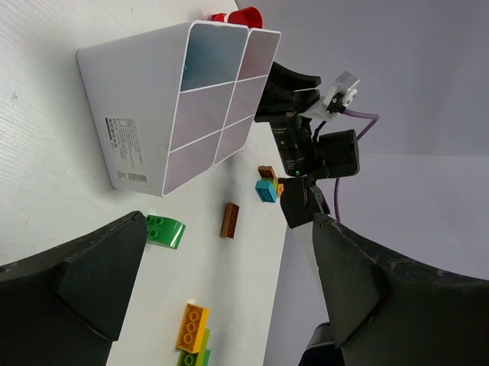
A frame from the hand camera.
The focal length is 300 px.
Relative to where the green lego at pixel <163, 230> is, is the brown lego at pixel <228, 228> closer to the lens or farther from it?
a. farther b. closer
Answer: a. farther
As seen from the wrist camera, should the green lego at pixel <163, 230> be pushed left or right so that it lines up with the gripper?
a. left b. right
Answer: b. right
Which way along the left-right axis of the frame is the brown lego at pixel <228, 228> from the hand?
a. right b. left
Answer: b. left
